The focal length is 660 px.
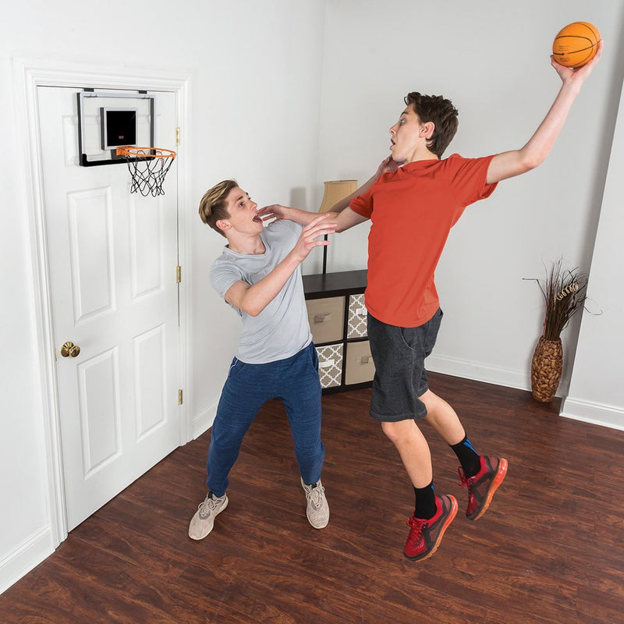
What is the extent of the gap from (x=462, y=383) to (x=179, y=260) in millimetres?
2356

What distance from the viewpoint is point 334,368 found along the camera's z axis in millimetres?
4504

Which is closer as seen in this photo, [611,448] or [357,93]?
[611,448]

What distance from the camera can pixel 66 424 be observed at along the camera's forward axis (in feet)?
9.58

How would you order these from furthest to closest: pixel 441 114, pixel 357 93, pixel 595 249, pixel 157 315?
pixel 357 93 → pixel 595 249 → pixel 157 315 → pixel 441 114

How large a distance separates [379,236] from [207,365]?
184 centimetres

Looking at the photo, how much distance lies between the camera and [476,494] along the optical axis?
2.87m

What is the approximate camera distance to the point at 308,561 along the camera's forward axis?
2.90 m

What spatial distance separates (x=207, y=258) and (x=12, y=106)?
153 centimetres

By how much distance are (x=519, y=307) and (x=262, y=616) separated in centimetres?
290

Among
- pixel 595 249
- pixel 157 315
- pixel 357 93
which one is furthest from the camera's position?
pixel 357 93

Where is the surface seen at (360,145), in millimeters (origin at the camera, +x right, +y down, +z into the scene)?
(358, -1224, 4883)

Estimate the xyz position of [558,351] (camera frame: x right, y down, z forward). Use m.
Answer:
(1.63, 0.26, 4.39)

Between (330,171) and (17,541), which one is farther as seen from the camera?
(330,171)

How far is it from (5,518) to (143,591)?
0.63 m

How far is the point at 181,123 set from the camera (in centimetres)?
330

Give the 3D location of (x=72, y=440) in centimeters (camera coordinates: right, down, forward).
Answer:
(-107, 57, 296)

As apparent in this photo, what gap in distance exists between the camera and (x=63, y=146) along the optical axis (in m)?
2.65

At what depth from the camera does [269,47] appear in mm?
4043

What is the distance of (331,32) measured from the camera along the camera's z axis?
4.78 metres

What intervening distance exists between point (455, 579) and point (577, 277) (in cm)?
237

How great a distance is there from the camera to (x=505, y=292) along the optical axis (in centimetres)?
466

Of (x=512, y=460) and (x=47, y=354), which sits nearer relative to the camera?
(x=47, y=354)
